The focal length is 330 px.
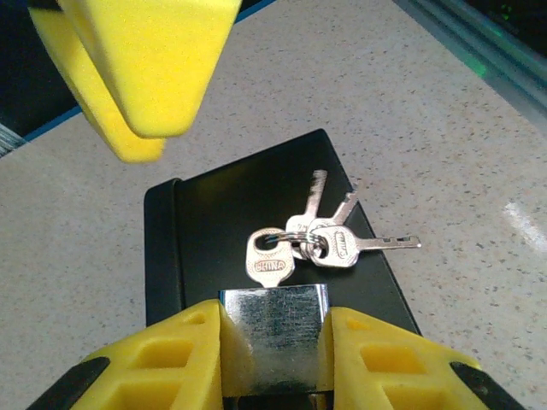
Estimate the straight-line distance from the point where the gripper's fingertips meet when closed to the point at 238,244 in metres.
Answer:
0.039

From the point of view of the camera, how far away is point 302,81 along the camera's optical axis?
0.417 meters

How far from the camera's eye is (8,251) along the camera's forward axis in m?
0.466

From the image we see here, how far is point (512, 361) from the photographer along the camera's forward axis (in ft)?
0.711

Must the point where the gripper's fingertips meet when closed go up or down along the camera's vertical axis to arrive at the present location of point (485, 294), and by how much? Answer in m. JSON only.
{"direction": "down", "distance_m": 0.031}

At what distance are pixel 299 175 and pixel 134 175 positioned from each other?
37.2 centimetres

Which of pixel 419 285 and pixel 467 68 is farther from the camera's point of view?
pixel 467 68

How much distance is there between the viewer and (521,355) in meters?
0.217

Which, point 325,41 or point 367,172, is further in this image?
point 325,41

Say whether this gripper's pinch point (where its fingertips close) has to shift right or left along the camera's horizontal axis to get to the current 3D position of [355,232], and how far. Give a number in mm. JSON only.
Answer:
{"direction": "right", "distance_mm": 26}

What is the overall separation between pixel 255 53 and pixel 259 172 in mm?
399

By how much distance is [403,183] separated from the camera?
30.4 centimetres

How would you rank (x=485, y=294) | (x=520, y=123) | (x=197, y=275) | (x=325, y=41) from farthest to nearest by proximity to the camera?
(x=325, y=41), (x=520, y=123), (x=485, y=294), (x=197, y=275)

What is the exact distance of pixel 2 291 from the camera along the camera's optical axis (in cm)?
42.9

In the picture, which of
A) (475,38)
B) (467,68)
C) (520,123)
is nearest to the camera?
(520,123)

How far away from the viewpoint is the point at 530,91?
0.314 meters

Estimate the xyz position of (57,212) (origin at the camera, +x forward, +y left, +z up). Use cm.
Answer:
(46.9, 30.7, -1.1)

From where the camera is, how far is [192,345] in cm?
7.0

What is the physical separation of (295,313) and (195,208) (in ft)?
0.232

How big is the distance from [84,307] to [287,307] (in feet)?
1.203

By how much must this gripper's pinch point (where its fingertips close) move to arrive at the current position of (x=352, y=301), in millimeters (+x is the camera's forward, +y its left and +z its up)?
(10, -23, 4)

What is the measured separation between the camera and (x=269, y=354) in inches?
3.21

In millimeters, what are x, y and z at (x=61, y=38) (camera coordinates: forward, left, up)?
(114, 74, 58)

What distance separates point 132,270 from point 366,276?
0.327m

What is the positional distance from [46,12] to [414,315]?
10.76 inches

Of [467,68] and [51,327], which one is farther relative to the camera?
[51,327]

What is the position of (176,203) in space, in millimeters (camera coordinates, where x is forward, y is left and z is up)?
(142, 41, 0)
